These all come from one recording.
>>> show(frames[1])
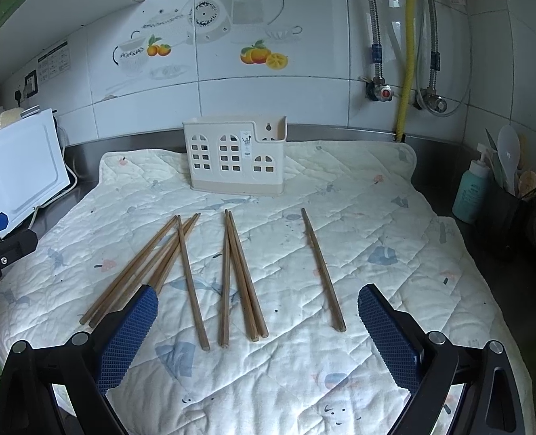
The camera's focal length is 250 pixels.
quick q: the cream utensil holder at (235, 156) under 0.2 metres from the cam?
no

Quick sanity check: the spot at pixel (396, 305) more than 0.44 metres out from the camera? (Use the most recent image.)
no

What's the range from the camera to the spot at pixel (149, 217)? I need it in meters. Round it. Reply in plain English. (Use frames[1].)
Approximately 0.40 metres.

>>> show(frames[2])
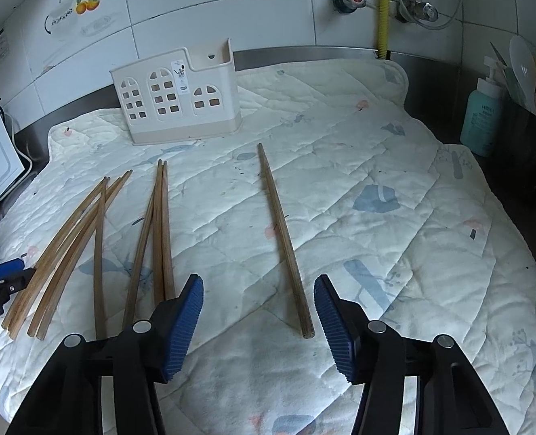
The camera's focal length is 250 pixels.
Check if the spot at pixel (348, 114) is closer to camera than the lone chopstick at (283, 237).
no

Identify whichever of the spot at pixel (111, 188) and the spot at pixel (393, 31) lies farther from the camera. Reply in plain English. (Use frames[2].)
the spot at pixel (393, 31)

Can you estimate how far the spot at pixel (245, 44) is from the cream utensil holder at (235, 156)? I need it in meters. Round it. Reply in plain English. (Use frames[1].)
It comes to 0.25 metres.

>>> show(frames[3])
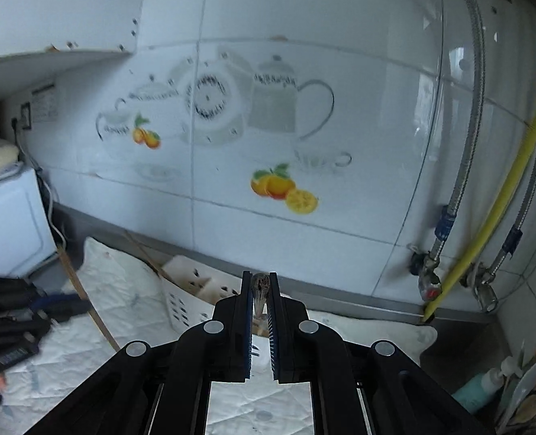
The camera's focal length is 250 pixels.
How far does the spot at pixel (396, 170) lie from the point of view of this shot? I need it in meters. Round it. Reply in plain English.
I'd say 0.30 metres.

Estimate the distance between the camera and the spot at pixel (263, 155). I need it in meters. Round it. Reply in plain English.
Roughly 0.33 metres from the viewpoint.

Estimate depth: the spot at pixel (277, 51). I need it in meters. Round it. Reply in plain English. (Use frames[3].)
It's about 0.27 metres away.

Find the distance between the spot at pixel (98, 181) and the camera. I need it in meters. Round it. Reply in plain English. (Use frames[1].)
0.61 metres from the camera.

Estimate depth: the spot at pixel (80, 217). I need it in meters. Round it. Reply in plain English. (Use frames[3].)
Looks like 0.50 metres.

